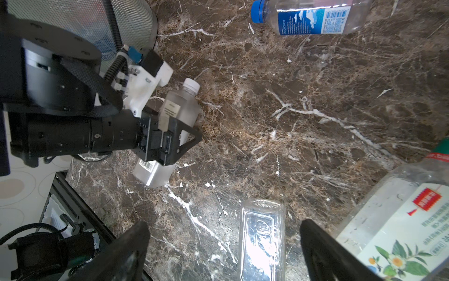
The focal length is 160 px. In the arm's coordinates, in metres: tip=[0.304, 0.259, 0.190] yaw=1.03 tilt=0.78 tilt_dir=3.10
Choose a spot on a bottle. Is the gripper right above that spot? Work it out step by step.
Bottle: pixel (292, 16)
Spot straight below the gripper: (269, 193)
Offset right in the image: about 0.055 m
Offset up in the image: about 0.241 m
Image right, in the arm's axes = (cos(yaw), sin(yaw)) = (cos(1.03), sin(1.03)) = (0.515, 0.857)
Image up, in the arm's axes = (-sin(yaw), cos(yaw)) = (-0.857, 0.515)
Move = offset right * image right + offset up * image up = 0.055 * (0.515, 0.857) + 0.241 * (-0.857, 0.515) = (-0.178, 0.171) m
New position = tip + move = (0.304, 0.259) + (-0.178, 0.171) = (0.126, 0.430) m
Length of the move = sqrt((-0.178)^2 + 0.171^2) = 0.247 m
Lined up (within 0.02 m)? 0.247 >= 0.02, so no
